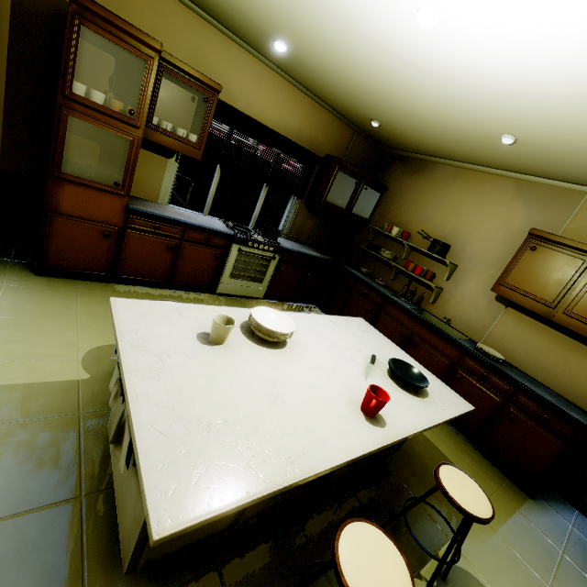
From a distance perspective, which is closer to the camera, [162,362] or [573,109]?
[162,362]

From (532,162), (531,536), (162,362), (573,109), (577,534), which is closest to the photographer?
(162,362)

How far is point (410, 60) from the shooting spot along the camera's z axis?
2215mm

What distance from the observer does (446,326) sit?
3.81m

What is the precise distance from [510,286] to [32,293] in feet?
15.0

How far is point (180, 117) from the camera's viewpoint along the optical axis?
3.15m

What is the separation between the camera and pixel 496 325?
351cm

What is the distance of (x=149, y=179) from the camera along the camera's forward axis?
3424mm

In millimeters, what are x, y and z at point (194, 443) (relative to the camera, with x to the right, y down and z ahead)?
(-320, 487, 953)

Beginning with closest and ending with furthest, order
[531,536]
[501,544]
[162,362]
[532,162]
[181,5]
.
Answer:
[162,362] < [501,544] < [531,536] < [181,5] < [532,162]

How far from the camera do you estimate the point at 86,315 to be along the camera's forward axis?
2.52 metres

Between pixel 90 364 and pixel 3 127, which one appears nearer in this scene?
pixel 90 364

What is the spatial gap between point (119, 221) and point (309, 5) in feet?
7.88

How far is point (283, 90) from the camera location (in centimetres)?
372

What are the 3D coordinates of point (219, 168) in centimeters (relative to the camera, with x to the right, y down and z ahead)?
(-96, -163, 381)

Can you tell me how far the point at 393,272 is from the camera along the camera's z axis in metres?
4.46

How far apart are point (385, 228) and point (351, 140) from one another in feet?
4.86

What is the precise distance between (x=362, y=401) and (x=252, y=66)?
3813 millimetres

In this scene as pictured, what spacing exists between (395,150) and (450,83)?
8.60 feet

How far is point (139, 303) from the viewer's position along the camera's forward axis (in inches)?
60.9

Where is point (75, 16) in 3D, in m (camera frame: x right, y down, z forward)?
(-1.55, -1.97, 2.09)

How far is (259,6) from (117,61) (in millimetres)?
1373

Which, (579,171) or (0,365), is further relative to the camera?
(579,171)
